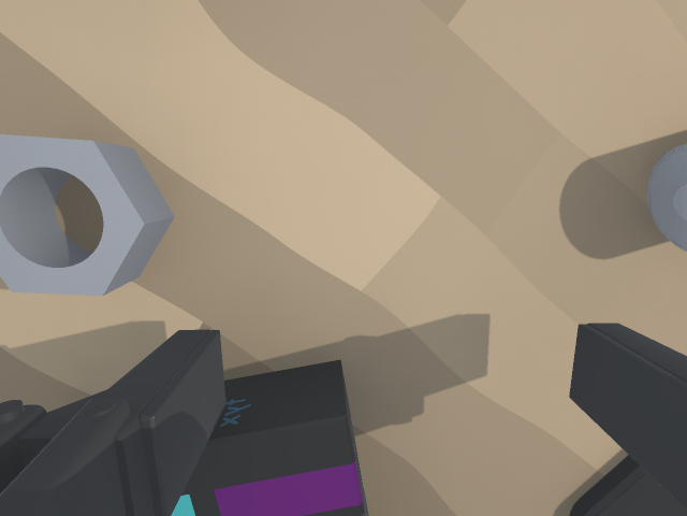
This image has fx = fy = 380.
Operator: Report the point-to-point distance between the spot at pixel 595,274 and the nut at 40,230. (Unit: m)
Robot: 0.17 metres
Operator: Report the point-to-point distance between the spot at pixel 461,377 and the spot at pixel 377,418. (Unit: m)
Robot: 0.03 metres
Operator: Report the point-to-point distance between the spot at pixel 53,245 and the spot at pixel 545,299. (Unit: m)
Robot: 0.15 metres
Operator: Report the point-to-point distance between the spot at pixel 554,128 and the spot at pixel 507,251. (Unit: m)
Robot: 0.04 metres
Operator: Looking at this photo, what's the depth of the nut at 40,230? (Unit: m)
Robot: 0.11 metres
